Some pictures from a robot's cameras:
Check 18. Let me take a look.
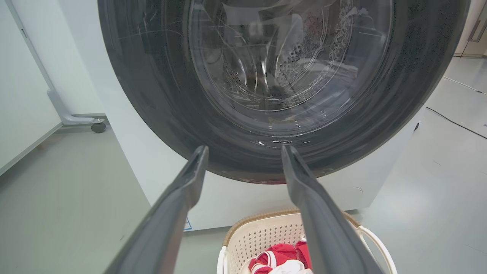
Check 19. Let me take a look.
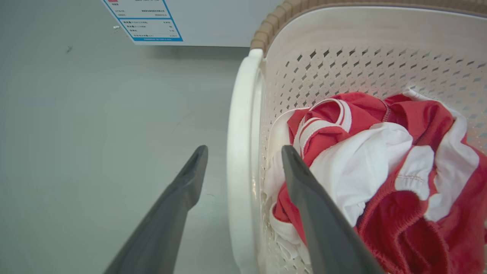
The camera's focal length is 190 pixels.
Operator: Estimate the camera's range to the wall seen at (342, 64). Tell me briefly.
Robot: Somewhere near 17.9 centimetres.
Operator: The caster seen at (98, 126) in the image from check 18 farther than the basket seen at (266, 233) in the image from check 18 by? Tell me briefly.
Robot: 57.7 centimetres, approximately.
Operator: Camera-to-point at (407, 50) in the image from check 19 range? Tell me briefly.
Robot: 16.5 centimetres from the camera.
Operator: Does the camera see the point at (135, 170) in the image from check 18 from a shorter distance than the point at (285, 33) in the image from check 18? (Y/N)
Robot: N
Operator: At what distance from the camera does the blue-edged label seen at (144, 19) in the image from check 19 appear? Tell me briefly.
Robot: Estimated at 21.9 centimetres.
